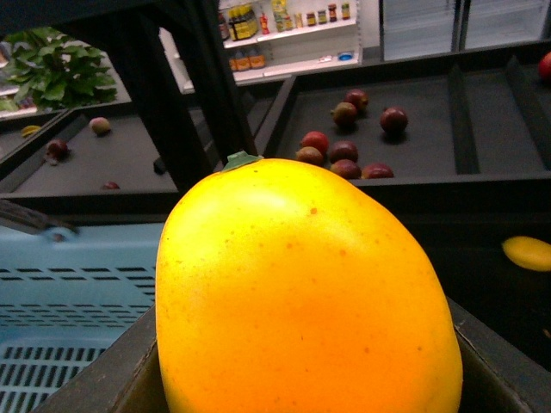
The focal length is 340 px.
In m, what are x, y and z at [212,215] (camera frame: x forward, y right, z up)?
(0.067, -0.012, -0.001)

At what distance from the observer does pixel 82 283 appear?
283 mm

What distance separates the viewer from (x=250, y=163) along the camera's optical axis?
0.08 m

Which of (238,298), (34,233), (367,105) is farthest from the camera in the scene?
(367,105)

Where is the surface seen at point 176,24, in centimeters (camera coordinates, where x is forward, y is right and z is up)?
(54.9, -16.1, 30.1)

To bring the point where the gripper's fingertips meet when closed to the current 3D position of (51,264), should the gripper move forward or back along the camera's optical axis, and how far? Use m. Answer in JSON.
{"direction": "forward", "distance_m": 0.158}

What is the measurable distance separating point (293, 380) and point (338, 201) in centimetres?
3.4

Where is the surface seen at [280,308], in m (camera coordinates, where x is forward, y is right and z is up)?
(0.060, 0.001, -0.017)

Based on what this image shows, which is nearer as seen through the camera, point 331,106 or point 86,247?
point 86,247

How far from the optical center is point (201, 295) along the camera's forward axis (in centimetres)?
6.2

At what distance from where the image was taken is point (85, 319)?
0.36 m

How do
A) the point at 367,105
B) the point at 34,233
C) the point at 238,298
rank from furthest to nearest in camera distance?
the point at 367,105 → the point at 34,233 → the point at 238,298

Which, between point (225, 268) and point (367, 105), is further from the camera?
point (367, 105)

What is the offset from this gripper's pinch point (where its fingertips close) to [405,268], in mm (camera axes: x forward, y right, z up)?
(-34, 17, 11)

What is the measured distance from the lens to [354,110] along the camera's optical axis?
1.05 metres

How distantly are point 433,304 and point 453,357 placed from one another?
0.01 m

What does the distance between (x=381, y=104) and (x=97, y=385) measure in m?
1.21

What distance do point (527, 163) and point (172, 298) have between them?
3.035 feet

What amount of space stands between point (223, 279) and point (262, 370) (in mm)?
17

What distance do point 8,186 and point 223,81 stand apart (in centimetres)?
108.4

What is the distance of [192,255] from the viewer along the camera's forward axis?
0.07 metres

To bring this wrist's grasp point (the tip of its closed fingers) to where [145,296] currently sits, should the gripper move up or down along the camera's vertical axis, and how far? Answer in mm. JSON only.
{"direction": "down", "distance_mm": 52}

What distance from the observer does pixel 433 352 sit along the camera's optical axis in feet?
0.20

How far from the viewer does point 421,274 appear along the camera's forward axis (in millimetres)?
68

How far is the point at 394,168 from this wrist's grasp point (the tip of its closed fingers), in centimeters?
82.8

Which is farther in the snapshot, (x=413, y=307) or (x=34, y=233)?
(x=34, y=233)

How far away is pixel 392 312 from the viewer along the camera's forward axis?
2.42 inches
